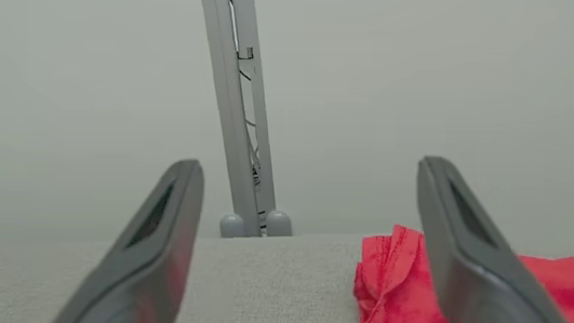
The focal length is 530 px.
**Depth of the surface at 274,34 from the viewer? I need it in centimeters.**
75.2 cm or so.

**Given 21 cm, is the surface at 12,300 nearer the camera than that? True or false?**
False.

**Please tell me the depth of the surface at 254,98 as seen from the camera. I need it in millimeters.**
Approximately 789 mm.

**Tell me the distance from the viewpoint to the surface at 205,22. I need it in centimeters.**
That's 75.3 cm.

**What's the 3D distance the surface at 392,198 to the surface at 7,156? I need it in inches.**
The distance is about 24.3 in.

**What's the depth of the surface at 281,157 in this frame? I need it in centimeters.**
Close to 81.7 cm.

